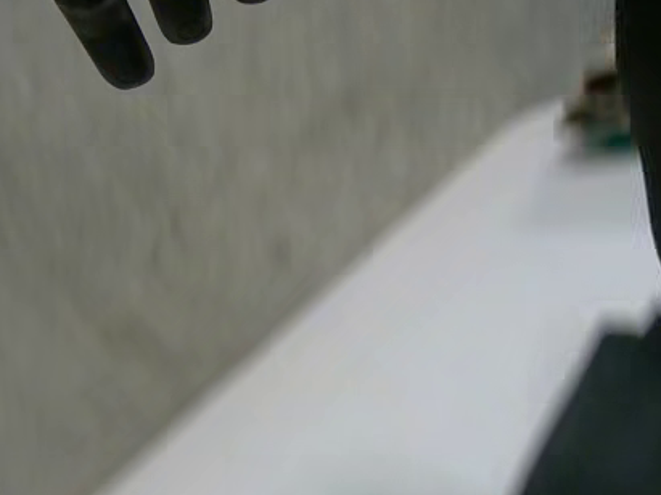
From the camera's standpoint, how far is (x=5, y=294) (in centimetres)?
58.4

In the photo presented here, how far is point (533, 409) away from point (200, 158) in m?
0.44

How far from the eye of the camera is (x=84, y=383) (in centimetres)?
61.6

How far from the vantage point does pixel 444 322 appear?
1.705 feet

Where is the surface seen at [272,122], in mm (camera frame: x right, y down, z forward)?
(-65, -142, 720)

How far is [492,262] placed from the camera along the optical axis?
56.0 cm

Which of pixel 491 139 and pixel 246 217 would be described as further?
pixel 491 139

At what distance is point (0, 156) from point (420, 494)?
0.47 meters

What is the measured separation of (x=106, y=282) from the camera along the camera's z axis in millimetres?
628

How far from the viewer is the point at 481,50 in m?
0.89

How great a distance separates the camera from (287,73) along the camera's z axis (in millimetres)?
729

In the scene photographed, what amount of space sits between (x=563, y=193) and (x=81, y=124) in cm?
46.9

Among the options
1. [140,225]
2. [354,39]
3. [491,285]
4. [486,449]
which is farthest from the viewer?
[354,39]

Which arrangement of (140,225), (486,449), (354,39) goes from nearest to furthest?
(486,449) → (140,225) → (354,39)

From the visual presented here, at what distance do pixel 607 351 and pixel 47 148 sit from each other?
1.678 ft

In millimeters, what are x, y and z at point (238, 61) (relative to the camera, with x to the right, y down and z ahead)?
(-100, -206, 699)

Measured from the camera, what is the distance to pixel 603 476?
0.30 metres

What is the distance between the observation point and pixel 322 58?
0.75 metres

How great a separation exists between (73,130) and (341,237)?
0.32 metres

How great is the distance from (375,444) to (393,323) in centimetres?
15.6

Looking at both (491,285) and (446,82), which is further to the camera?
(446,82)

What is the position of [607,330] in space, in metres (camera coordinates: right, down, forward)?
(0.177, 0.053, 0.393)
